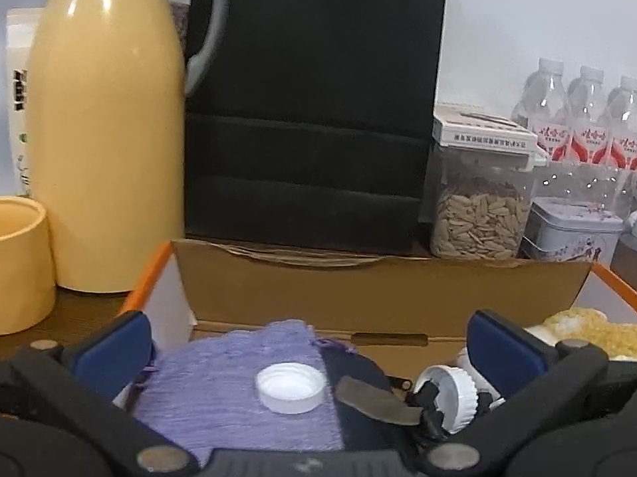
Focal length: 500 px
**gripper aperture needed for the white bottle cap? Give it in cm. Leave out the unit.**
3.0

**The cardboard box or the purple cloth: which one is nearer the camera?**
purple cloth

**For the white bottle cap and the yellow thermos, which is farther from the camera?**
yellow thermos

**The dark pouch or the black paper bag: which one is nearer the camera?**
dark pouch

